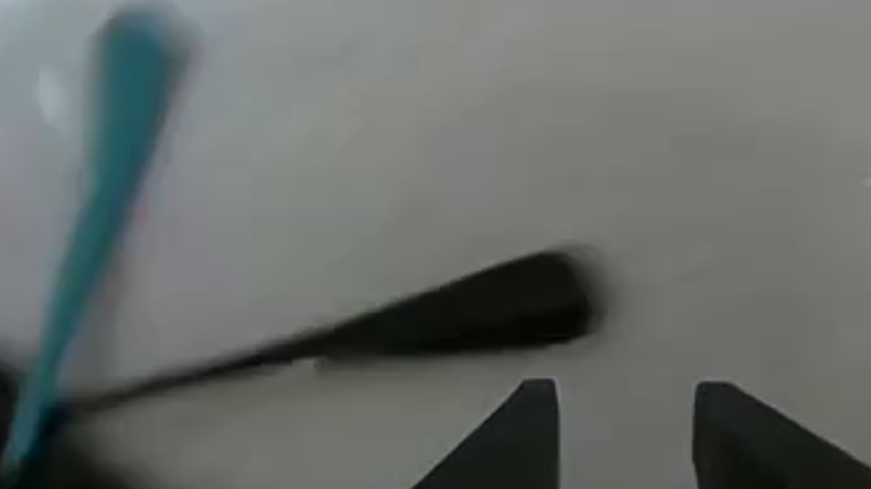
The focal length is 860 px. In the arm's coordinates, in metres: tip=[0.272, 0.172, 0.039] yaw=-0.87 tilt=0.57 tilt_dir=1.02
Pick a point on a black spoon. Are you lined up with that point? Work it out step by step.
Black spoon: pixel (414, 322)
Going straight down, the gripper lands at: (659, 420)
Error right in the image ≈ -0.047 m
Error up in the image ≈ 0.019 m
Image right, in the arm's axes = (cos(yaw), sin(yaw)) = (cos(-0.87), sin(-0.87)) = (0.645, -0.764)
Image up, in the arm's axes = (-sin(yaw), cos(yaw)) = (0.764, 0.645)
Move = error right × image right + error up × image up = -0.047 × (0.645, -0.764) + 0.019 × (0.764, 0.645) = (-0.016, 0.048) m
Goal = tip + move = (0.272, 0.172) + (-0.016, 0.048) = (0.256, 0.220) m
Distance to move = √((-0.016)² + 0.048²) = 0.051 m
Lined up (within 0.02 m)? 0.051 ≥ 0.02, so no
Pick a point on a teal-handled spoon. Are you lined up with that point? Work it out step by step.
Teal-handled spoon: pixel (85, 219)
Going straight down, the gripper lands at: (659, 420)
Error right in the image ≈ -0.123 m
Error up in the image ≈ 0.044 m
Image right, in the arm's axes = (cos(yaw), sin(yaw)) = (cos(-0.87), sin(-0.87)) = (0.645, -0.764)
Image up, in the arm's axes = (-sin(yaw), cos(yaw)) = (0.764, 0.645)
Move = error right × image right + error up × image up = -0.123 × (0.645, -0.764) + 0.044 × (0.764, 0.645) = (-0.046, 0.122) m
Goal = tip + move = (0.272, 0.172) + (-0.046, 0.122) = (0.226, 0.294) m
Distance to move = √((-0.046)² + 0.122²) = 0.130 m
Lined up (within 0.02 m)? 0.130 ≥ 0.02, so no
